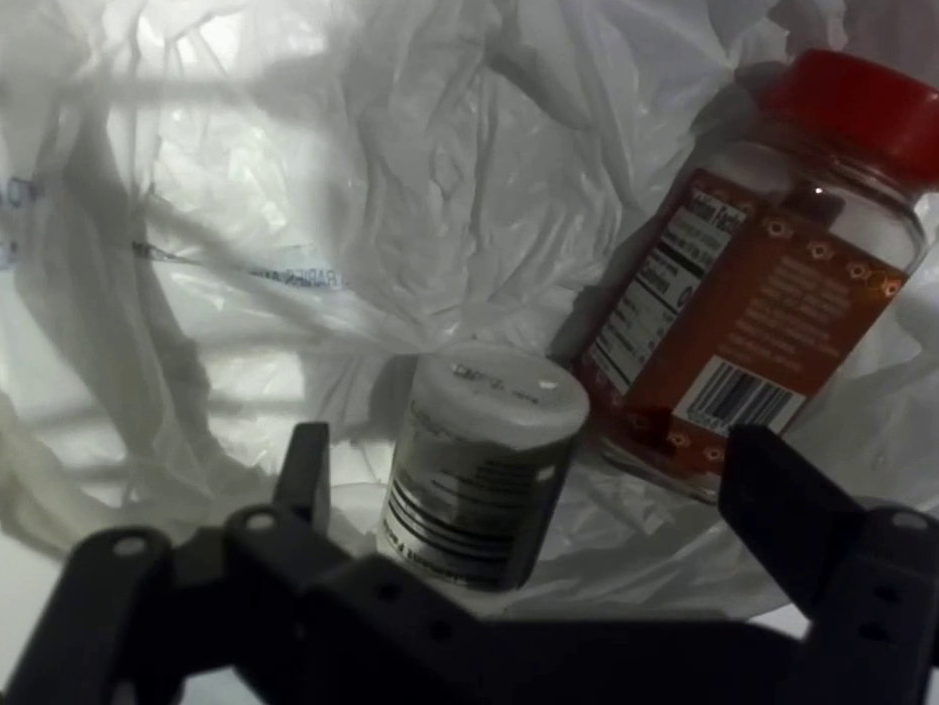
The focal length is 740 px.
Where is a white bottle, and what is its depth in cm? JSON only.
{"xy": [496, 412], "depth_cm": 17.7}
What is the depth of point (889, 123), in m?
0.15
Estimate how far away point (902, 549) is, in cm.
10.8
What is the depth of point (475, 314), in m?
0.20
